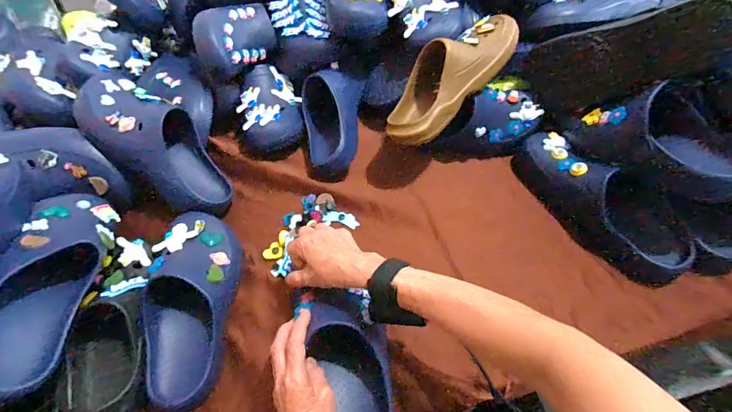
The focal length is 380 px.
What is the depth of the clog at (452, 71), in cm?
61.4
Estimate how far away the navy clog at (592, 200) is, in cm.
58.7
